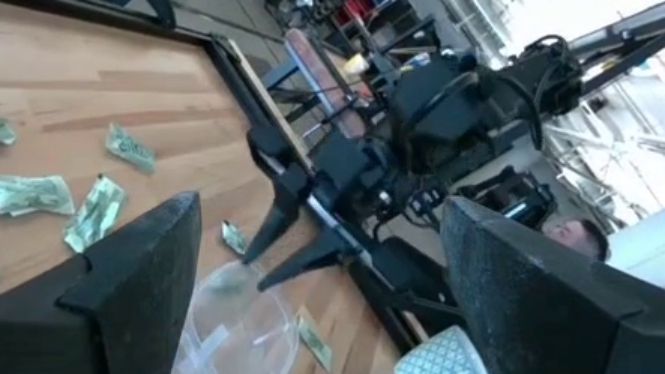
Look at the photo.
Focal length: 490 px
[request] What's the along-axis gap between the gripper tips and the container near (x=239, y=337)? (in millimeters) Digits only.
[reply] 238
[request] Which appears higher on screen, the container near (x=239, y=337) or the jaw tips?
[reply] the jaw tips
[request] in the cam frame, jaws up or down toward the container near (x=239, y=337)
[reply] down
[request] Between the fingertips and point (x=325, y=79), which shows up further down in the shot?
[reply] the fingertips
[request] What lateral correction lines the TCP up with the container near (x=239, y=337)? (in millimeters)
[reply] left by 50
